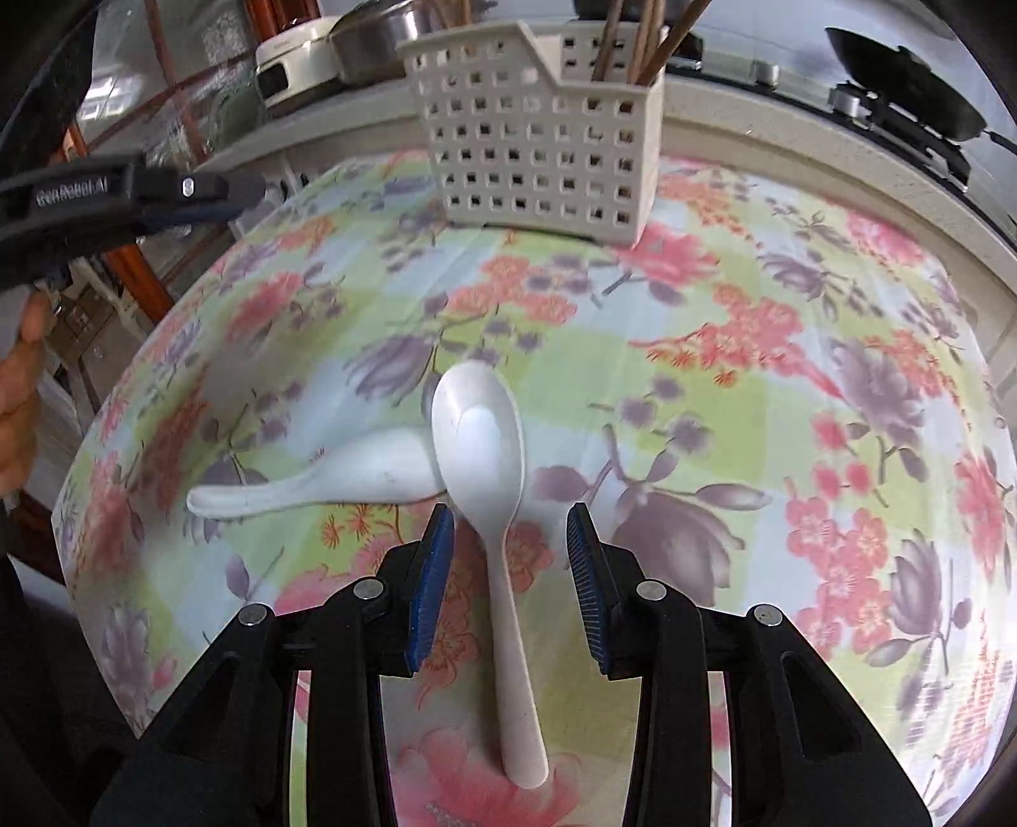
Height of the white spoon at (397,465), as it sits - 1.6 centimetres
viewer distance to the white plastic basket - 17.9 centimetres
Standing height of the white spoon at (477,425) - 1.9 centimetres
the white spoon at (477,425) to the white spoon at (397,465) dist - 3.5 centimetres
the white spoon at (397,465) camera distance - 14.5 centimetres
